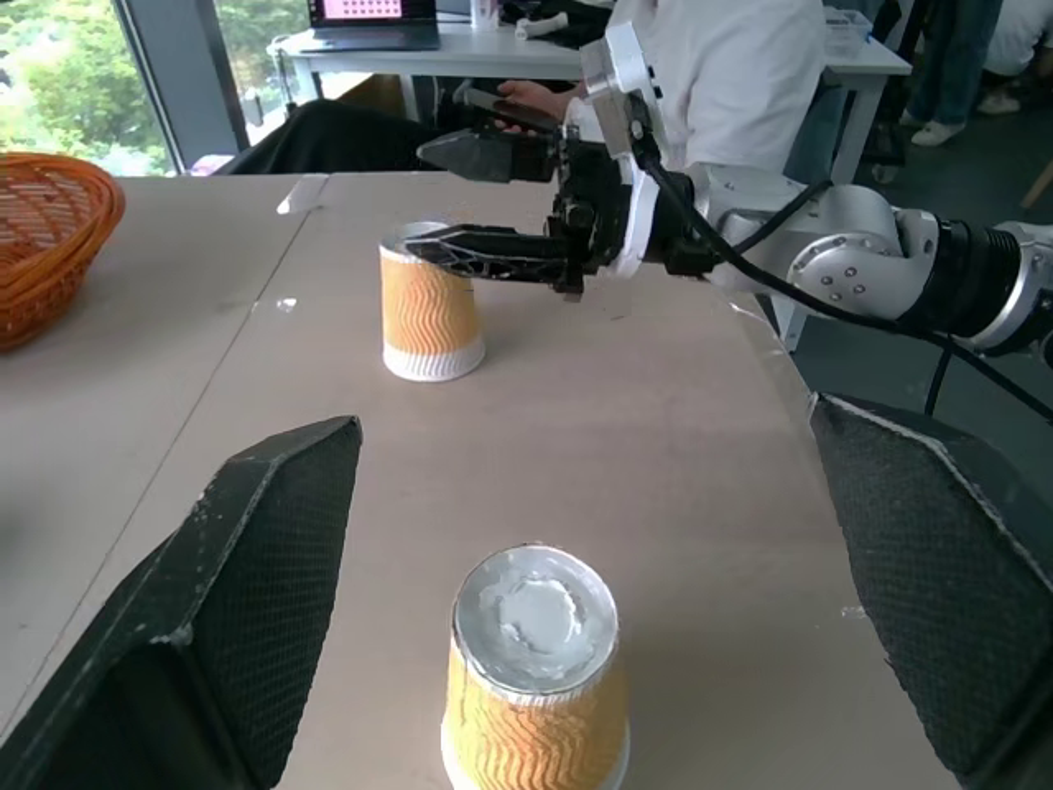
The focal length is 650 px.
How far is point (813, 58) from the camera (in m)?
0.81
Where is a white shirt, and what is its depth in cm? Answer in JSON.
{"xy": [736, 65], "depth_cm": 82.2}
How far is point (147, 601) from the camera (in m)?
0.06
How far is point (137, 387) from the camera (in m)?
0.42
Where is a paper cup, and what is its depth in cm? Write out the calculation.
Location: (433, 341)
Opposite edges: (382, 303), (472, 300)
Span in pixels = √((472 − 382)² + (303 − 300)²) = 90 px
Physical span ≈ 5.5 cm
Distance from the camera = focal length × physical span ÷ span in pixels = 650 × 5.5 ÷ 90 = 39.7 cm
